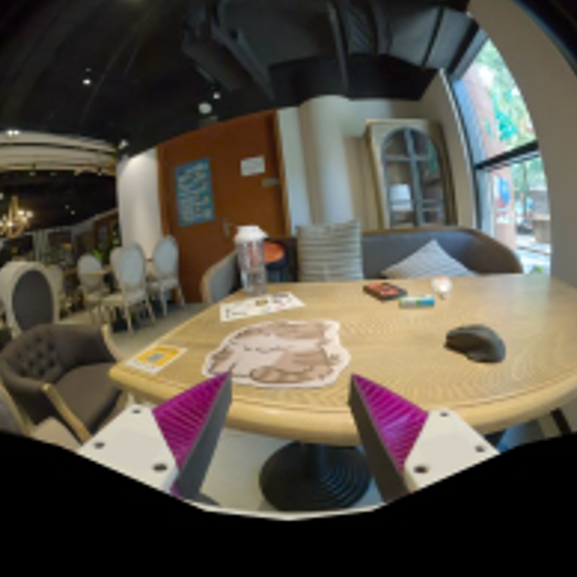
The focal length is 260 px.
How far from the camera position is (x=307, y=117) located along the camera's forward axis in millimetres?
2526

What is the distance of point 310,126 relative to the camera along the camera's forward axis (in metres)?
2.53

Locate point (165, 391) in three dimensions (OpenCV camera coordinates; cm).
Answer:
(-19.5, 16.3, 35.5)

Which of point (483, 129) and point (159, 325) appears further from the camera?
point (159, 325)

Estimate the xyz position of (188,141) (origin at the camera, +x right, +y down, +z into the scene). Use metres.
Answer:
(-1.423, -2.092, 3.082)

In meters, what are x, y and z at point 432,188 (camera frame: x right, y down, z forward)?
(1.530, -1.051, 2.306)

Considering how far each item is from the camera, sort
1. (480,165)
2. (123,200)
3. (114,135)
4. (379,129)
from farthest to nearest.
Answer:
(123,200) → (114,135) → (379,129) → (480,165)

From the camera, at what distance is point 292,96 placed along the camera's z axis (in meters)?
2.49

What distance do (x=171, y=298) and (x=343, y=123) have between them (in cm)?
343.2

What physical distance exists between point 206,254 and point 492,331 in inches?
141.30

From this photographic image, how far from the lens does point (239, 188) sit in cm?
318.3

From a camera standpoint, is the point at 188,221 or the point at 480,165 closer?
the point at 480,165

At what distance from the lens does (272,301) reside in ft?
2.48

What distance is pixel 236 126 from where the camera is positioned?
2909 millimetres

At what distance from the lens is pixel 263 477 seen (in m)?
0.91

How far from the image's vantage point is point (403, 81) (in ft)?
6.59

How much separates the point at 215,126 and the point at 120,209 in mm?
2056

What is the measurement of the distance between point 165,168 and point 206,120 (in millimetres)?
1001

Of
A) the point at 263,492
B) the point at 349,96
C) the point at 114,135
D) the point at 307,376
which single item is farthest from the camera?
the point at 114,135

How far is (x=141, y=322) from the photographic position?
3.05 meters

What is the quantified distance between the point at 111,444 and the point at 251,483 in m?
1.16

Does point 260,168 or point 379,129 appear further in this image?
point 260,168

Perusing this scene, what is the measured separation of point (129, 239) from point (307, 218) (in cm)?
284.6
